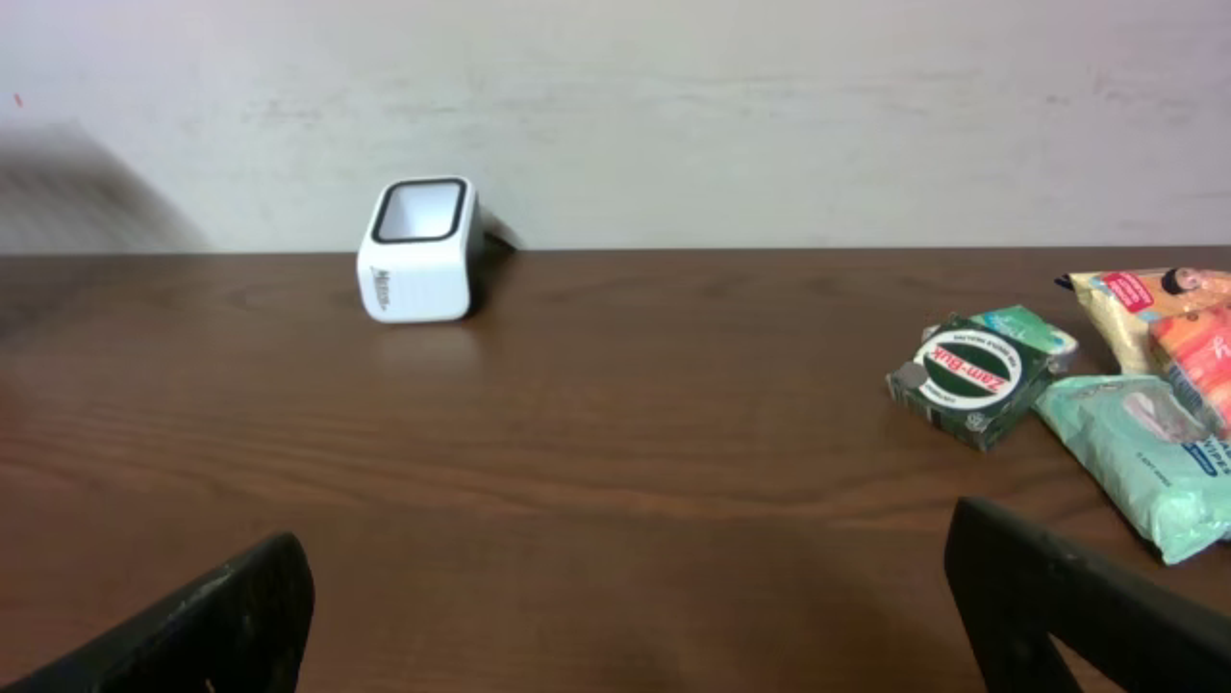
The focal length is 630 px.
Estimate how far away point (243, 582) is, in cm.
7.8
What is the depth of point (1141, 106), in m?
0.48
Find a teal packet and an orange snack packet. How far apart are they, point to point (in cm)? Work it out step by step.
Teal packet: at (1156, 461), depth ≈ 28.8 cm
Orange snack packet: at (1189, 337), depth ≈ 33.5 cm
Offset across the image ≈ 8.2 cm
Depth offset = 33.5 - 28.8 = 4.7 cm
Straight-line distance = √(offset across the image² + depth offset²) = √(8.2² + 4.7²) = 9.5 cm
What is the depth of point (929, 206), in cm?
54.1
